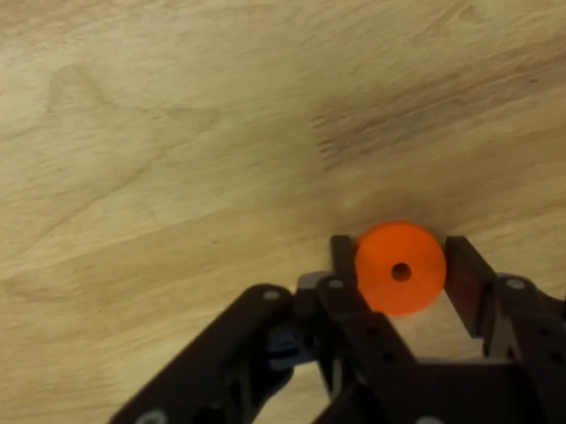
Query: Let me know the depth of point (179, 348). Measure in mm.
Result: I'd estimate 184mm.
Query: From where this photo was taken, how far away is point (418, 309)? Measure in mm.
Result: Close to 157mm.
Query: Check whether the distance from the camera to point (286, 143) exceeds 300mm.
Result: Nope
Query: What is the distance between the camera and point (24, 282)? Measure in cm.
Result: 18.5cm, roughly.
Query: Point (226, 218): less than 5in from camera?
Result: Nope
